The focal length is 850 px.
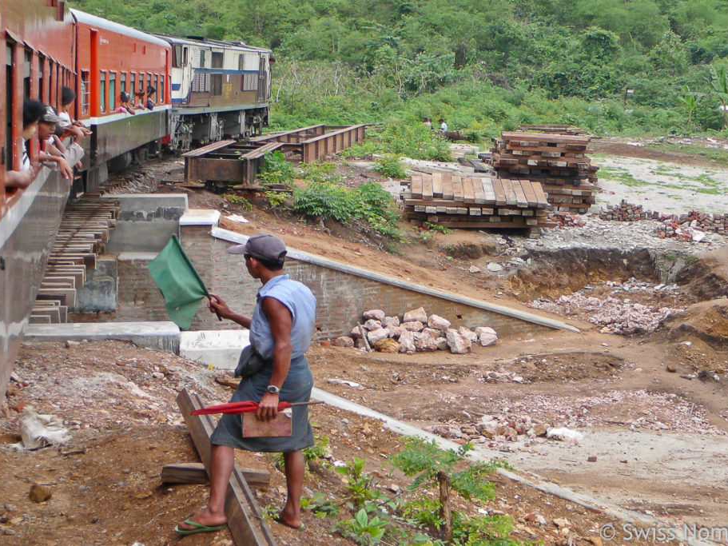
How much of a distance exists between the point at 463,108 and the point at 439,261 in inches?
949

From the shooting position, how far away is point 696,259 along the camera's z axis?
16286 mm

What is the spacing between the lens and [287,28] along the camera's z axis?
180 ft

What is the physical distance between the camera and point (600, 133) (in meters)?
38.7

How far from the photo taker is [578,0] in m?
59.2

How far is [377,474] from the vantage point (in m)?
7.20

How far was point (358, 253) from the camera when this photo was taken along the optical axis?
15047mm

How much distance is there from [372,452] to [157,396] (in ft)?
6.73

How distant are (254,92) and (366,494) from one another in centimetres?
2424

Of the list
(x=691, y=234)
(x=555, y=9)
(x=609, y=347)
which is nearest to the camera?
(x=609, y=347)

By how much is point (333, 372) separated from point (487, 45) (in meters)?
45.8

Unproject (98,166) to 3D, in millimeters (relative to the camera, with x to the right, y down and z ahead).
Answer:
(-4275, -1713, 13706)

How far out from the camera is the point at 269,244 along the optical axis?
4.45 meters

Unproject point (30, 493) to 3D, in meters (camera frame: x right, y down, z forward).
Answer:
(-1.97, 1.31, 5.04)

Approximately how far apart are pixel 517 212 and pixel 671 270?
3208mm

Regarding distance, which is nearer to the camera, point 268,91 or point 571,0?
point 268,91

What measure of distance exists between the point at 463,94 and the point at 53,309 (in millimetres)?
37108

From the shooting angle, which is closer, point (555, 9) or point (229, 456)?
point (229, 456)

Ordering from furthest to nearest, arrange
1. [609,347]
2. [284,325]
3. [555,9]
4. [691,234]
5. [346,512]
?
[555,9] → [691,234] → [609,347] → [346,512] → [284,325]

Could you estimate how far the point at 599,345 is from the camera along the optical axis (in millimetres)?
13219

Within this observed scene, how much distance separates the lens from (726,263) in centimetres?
1581

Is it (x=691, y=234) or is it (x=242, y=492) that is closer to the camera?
(x=242, y=492)

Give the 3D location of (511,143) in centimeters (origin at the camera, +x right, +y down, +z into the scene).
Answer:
(343, -302, 1981)
